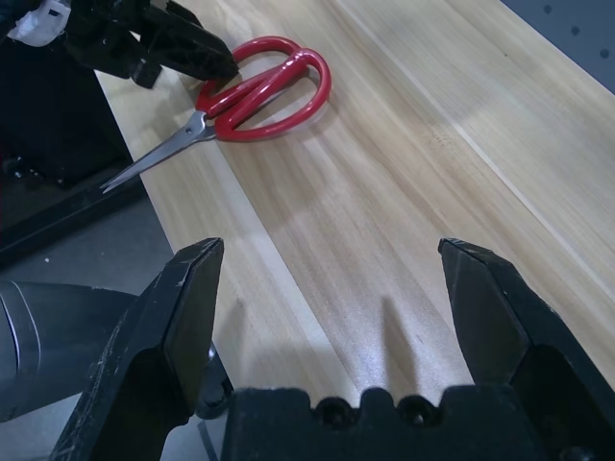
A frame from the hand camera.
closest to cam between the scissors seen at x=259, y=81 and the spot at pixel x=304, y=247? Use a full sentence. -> Depth-wise, of the scissors seen at x=259, y=81 and the spot at pixel x=304, y=247, the nearer is the spot at pixel x=304, y=247.
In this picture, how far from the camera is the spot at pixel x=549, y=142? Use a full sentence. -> In this image, the depth of the spot at pixel x=549, y=142 is roughly 23.0 centimeters.
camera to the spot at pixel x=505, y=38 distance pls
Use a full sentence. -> The spot at pixel x=505, y=38 has a depth from the camera of 26.7 centimeters.
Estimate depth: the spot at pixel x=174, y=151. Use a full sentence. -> The distance from the camera to the spot at pixel x=174, y=151 is 24.2 centimeters.
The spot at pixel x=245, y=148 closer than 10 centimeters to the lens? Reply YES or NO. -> NO
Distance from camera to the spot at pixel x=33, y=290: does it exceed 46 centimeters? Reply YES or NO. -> NO
